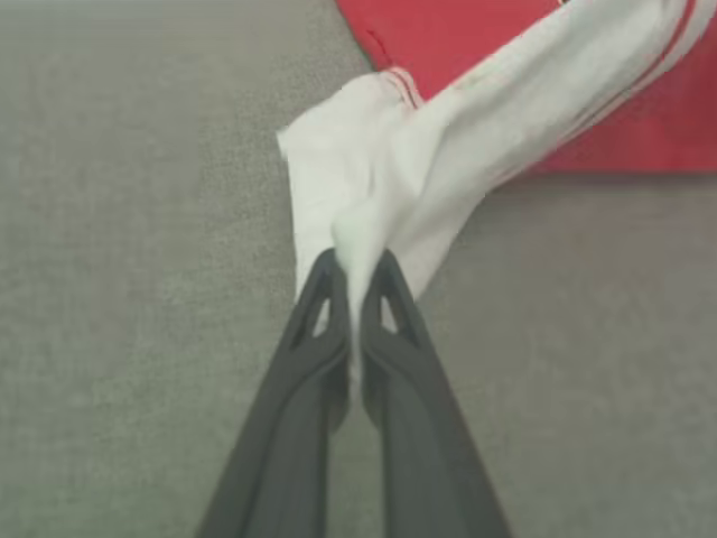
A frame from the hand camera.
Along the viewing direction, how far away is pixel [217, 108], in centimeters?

Estimated at 24.3 cm.

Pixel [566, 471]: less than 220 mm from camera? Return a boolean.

true

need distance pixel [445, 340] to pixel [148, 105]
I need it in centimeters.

Close to 16.7 cm.

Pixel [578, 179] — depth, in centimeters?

Looks like 22.8 cm.

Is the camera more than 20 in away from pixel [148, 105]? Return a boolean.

false

